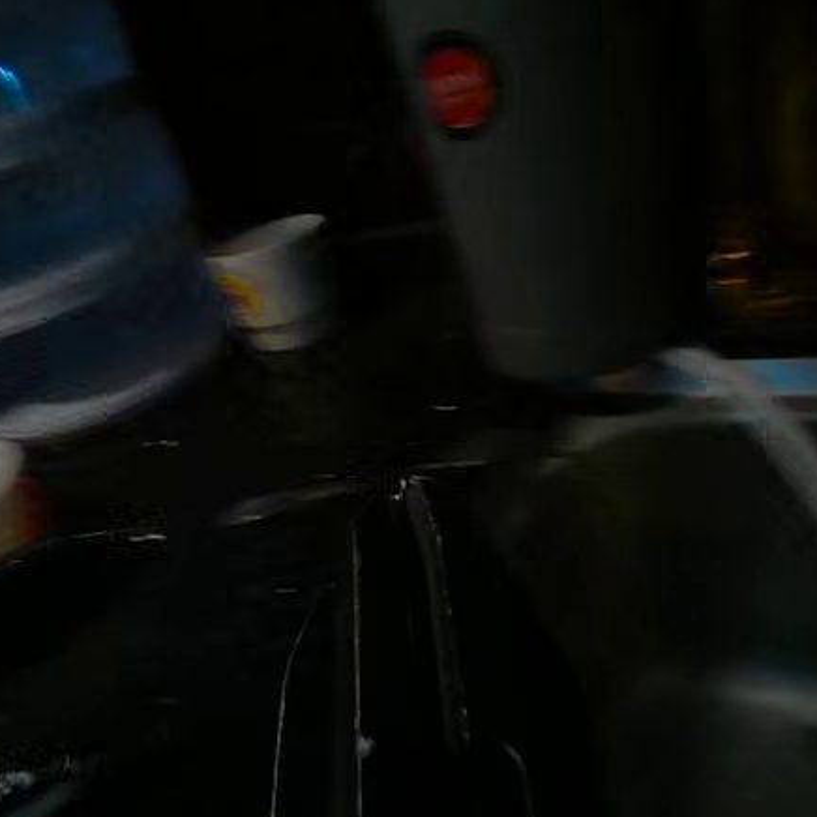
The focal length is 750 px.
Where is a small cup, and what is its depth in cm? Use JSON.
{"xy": [272, 282], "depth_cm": 53.0}
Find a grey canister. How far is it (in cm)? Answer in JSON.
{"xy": [553, 167], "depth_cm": 33.1}
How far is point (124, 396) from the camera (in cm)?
54.9
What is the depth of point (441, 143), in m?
0.348
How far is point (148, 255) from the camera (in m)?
0.541
